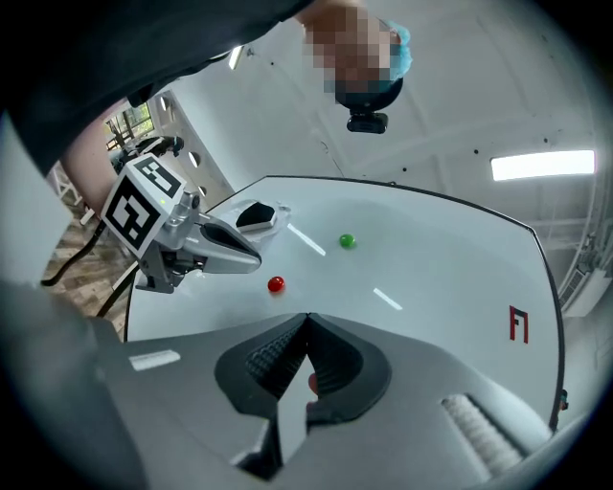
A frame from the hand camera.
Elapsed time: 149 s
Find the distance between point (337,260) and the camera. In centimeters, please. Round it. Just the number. 25
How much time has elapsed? 149 seconds
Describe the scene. A wrist or hand-held camera looks over a glossy white surface with a few small items on it, including a red ball-like object and a green one. Another gripper with black-and-white square markers reaches in from the left. Above, there is a pale ceiling with a bright light, and a blurred-out area near someone's hand.
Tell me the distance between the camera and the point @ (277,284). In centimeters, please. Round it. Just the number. 23
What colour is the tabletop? White
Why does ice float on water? Ice floats because it is less dense than liquid water.
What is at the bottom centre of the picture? It's a gripper with dark, textured jaws.
